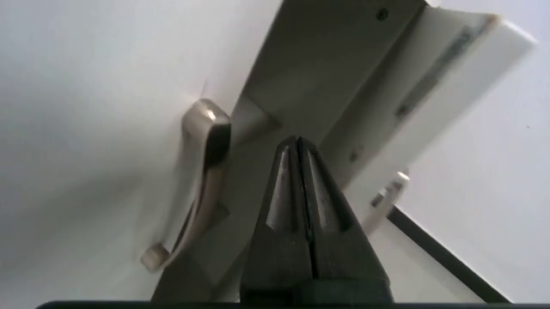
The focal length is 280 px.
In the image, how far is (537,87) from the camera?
0.581 metres

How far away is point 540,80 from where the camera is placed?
58.2 centimetres

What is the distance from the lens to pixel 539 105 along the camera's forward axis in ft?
1.922
